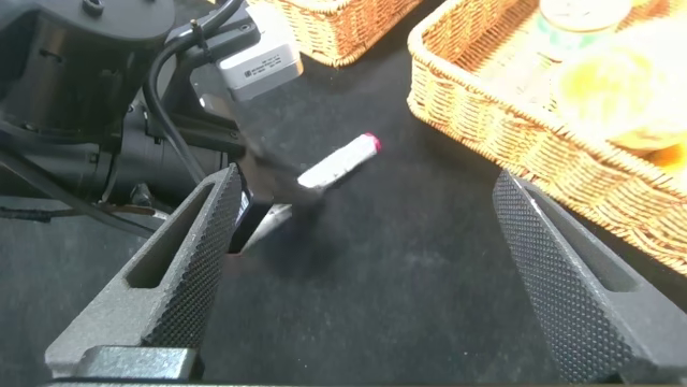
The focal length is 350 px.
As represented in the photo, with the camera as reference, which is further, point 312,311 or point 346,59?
point 346,59

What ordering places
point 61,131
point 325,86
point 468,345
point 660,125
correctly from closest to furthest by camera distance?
point 61,131 → point 660,125 → point 468,345 → point 325,86

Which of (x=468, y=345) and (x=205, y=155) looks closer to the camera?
(x=205, y=155)

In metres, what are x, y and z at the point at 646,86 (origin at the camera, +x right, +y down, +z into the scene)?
(0.158, -0.057, 0.178)

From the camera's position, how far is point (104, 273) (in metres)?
0.284

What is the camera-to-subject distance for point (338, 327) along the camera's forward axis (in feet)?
0.773

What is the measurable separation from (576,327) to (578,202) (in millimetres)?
196

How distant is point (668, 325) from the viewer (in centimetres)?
7.1

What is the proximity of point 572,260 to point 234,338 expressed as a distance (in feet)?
0.728

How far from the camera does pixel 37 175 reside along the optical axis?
0.479 ft

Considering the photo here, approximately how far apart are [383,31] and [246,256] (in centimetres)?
26.9

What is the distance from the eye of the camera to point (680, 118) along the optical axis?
0.163 m

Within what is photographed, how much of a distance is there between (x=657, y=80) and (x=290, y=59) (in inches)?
7.40

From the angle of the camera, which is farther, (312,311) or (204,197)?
(312,311)

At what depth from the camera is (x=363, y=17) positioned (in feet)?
1.101

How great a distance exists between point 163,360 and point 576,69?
0.294 m

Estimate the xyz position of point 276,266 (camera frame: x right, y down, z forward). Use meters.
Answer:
(-0.049, 0.052, 0.264)

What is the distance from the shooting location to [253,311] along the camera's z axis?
0.250 m

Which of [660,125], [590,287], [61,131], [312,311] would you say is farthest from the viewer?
[312,311]

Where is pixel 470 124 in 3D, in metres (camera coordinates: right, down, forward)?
(0.100, -0.056, 0.267)

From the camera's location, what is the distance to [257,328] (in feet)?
0.801

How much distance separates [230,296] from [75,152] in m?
0.144

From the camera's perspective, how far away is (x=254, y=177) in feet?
0.650
